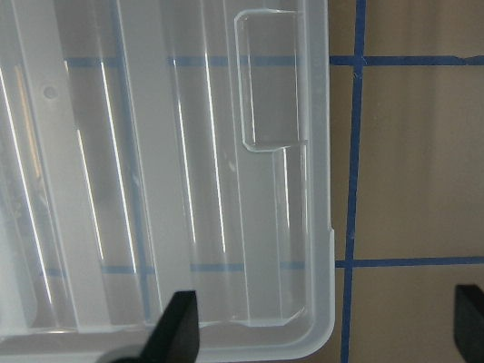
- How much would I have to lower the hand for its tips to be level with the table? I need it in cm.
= 30.7
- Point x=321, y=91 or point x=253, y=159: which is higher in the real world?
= point x=321, y=91
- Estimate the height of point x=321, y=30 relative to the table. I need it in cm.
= 15.0
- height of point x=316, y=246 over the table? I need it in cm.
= 13.6
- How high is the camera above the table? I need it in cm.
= 44.4
